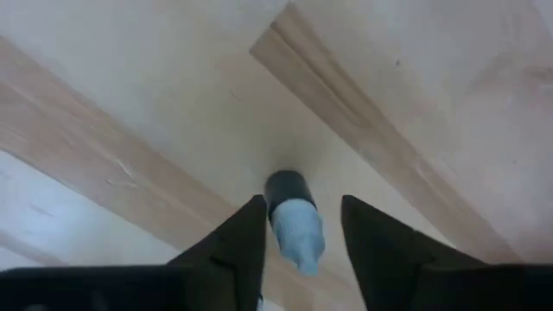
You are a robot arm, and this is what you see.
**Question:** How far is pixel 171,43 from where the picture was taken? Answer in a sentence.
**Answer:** The range from the camera to pixel 171,43 is 9.7cm.

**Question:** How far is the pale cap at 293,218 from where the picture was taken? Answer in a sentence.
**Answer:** The range from the camera to the pale cap at 293,218 is 9.4cm.

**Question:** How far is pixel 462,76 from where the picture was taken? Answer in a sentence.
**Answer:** The range from the camera to pixel 462,76 is 11.3cm.

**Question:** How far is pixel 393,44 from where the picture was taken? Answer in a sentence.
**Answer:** The range from the camera to pixel 393,44 is 10.5cm.

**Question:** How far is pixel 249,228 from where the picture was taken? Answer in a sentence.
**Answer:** The range from the camera to pixel 249,228 is 7.7cm.

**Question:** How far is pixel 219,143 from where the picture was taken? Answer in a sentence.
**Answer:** The range from the camera to pixel 219,143 is 11.3cm.

